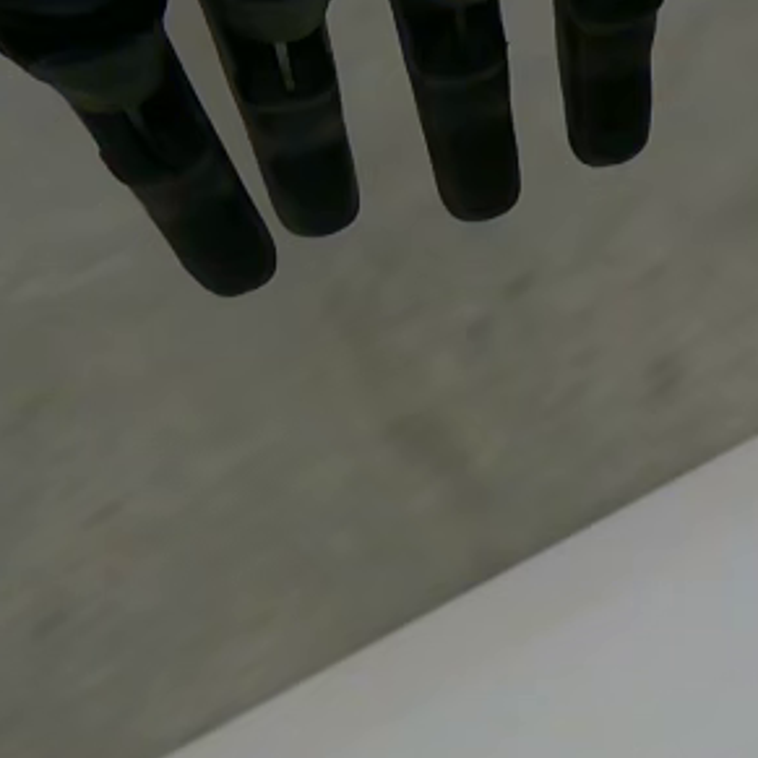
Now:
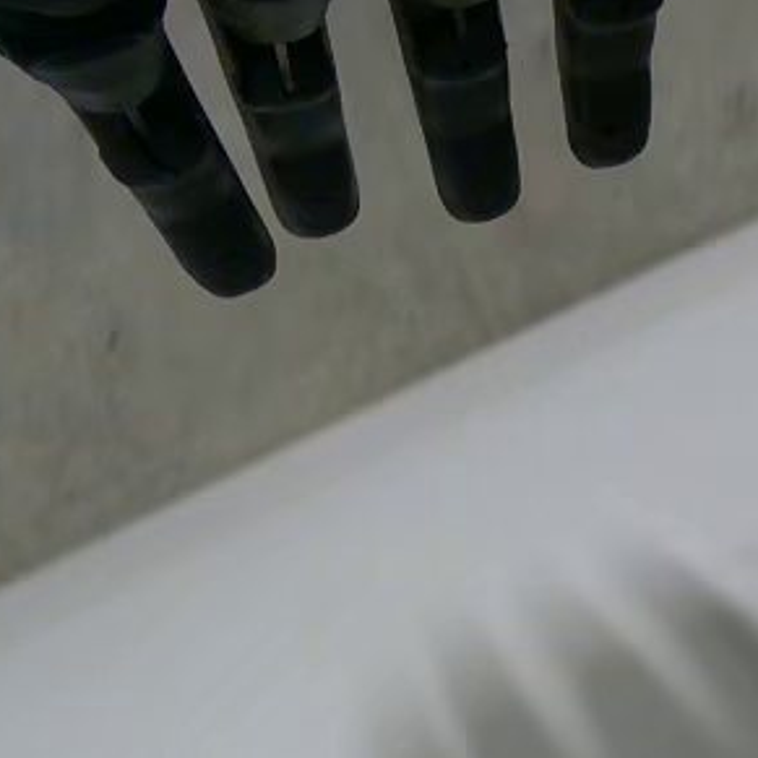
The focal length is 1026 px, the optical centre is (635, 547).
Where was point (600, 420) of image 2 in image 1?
[587, 700]
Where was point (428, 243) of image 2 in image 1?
[373, 512]
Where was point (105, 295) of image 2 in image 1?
[42, 579]
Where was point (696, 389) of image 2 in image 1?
[682, 666]
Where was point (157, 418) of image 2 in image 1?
[90, 701]
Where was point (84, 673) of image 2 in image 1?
out of view
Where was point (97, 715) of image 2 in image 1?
out of view
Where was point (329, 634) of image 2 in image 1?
out of view
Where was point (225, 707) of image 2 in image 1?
out of view
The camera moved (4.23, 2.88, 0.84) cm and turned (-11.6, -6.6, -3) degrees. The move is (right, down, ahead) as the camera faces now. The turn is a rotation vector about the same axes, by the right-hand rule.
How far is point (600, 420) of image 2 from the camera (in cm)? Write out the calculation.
Same point in image 1: (587, 700)
Lens distortion: small
Without the rotation = (587, 700) rotated by (11.6, 6.6, 3) degrees = (703, 491)
Shift in x = 703 - 600 = 103 px
Pixels from centre = 703 - 635 = 68 px
Depth = (focal length * move right - pixels from centre * move ahead) / shift = (1026 * 4.23 - 68 * 0.84) / 103 = (4339.98 - 57.12) / 103 = 4282.86 / 103 = 41.6 cm
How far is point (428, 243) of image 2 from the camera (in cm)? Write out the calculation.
Same point in image 1: (373, 512)
Lens distortion: small
Without the rotation = (373, 512) rotated by (11.6, 6.6, 3) degrees = (498, 292)
Shift in x = 498 - 428 = 70 px
Pixels from centre = 498 - 635 = -137 px
Depth = (focal length * move right - pixels from centre * move ahead) / shift = (1026 * 4.23 - (-137) * 0.84) / 70 = (4339.98 - (-115.08)) / 70 = 4455.06 / 70 = 63.6 cm
